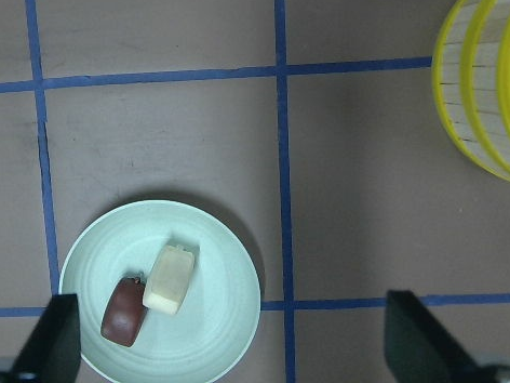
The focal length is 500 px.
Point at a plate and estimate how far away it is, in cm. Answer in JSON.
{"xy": [192, 345], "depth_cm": 51.8}
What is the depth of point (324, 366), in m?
0.52
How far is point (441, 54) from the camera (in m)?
0.46
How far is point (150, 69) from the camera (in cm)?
49.4
